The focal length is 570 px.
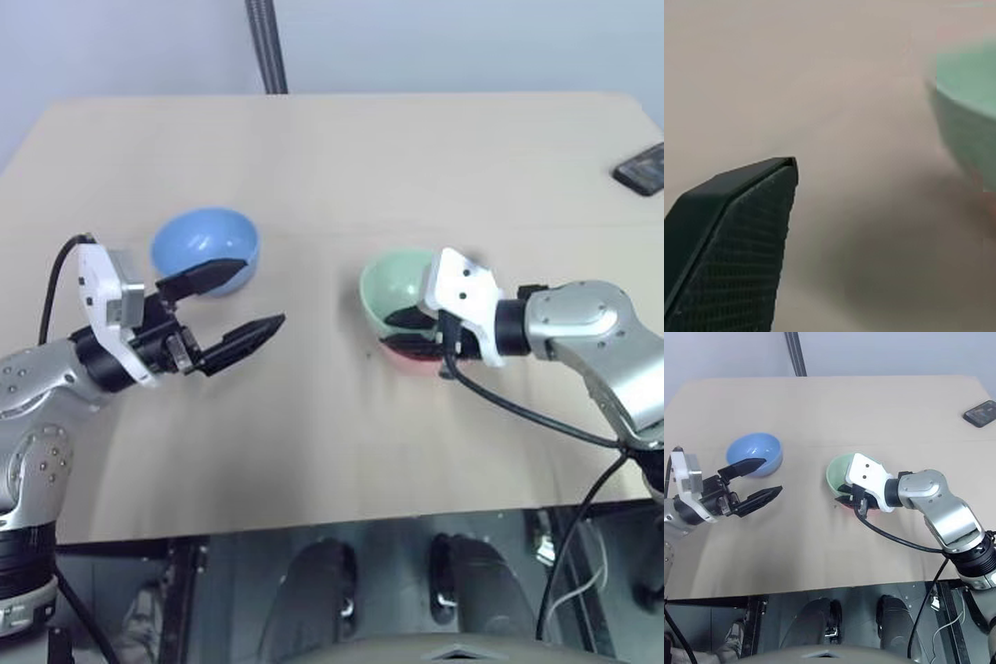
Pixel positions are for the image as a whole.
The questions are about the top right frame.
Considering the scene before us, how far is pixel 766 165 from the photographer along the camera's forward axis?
0.097m

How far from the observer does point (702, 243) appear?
7.2cm

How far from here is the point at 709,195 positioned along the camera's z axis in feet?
0.266

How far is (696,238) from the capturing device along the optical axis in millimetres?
72

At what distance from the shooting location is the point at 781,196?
98 millimetres

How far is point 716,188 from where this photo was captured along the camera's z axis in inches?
3.30

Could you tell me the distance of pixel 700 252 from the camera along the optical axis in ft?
0.231
